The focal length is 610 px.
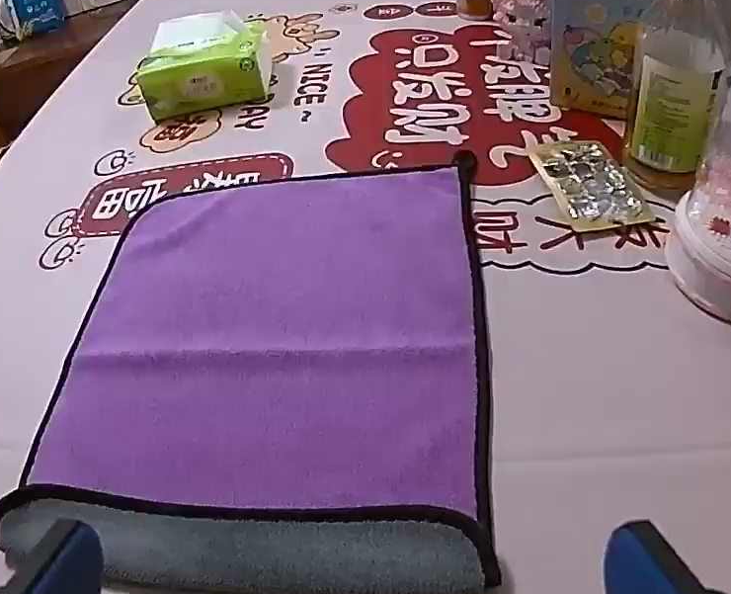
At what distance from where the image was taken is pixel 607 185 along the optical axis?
457 millimetres

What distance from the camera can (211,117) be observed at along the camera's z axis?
0.620 metres

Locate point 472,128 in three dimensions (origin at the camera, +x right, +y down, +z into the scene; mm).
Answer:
(100, -157, 544)

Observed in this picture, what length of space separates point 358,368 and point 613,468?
6.55 inches

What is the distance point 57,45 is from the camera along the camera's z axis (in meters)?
2.029

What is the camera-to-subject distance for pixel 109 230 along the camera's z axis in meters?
0.513

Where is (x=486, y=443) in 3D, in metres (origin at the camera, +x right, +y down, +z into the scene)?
(0.069, 0.082, 0.330)

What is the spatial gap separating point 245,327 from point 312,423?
9.3cm

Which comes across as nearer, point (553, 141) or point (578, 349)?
point (578, 349)

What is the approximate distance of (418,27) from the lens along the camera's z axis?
71.7cm

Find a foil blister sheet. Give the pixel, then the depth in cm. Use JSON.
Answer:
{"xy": [588, 182], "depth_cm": 46.3}

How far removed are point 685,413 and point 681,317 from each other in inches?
3.05

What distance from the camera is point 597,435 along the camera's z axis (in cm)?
32.7

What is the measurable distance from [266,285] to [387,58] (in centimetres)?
36.6

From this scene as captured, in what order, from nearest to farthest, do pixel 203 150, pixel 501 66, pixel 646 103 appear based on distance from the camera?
pixel 646 103
pixel 203 150
pixel 501 66

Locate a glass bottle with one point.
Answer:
[675,68]

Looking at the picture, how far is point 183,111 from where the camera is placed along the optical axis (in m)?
0.625

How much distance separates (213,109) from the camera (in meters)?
0.632

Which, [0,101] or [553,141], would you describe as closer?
[553,141]
